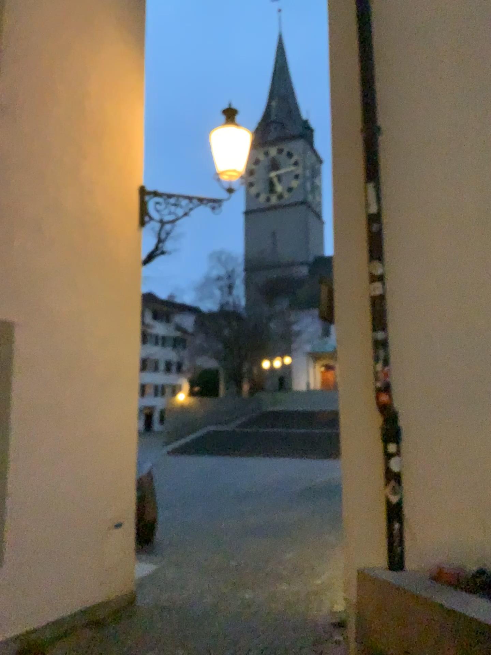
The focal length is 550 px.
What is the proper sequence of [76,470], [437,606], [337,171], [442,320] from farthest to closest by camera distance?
[76,470]
[337,171]
[442,320]
[437,606]

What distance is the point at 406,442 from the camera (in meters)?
3.56

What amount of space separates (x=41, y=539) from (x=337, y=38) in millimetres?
4313

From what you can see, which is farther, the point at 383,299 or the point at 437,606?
the point at 383,299

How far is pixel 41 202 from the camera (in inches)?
170

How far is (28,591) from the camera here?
13.1ft

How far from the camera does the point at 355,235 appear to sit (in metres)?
3.76

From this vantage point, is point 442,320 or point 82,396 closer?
point 442,320

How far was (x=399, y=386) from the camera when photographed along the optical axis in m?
3.64

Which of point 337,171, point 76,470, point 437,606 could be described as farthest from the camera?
point 76,470

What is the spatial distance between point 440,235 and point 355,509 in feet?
6.12

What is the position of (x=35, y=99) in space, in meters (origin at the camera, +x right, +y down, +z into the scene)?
(-1.64, -1.73, 4.34)

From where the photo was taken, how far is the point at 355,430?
3.64 meters

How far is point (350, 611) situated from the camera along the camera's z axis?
347 centimetres

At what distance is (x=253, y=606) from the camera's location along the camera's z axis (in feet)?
15.0

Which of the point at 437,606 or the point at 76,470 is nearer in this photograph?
the point at 437,606

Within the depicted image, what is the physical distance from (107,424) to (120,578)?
53.3 inches

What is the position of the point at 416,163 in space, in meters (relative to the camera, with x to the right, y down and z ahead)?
(1.17, -1.06, 3.75)

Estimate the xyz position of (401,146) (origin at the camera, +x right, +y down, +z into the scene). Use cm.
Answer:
(108, -120, 381)

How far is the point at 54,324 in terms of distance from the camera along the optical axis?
4.39 meters

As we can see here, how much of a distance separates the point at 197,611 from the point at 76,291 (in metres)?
2.84

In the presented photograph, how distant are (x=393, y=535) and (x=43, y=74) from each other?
4.35 meters

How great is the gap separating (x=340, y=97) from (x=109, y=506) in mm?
3894
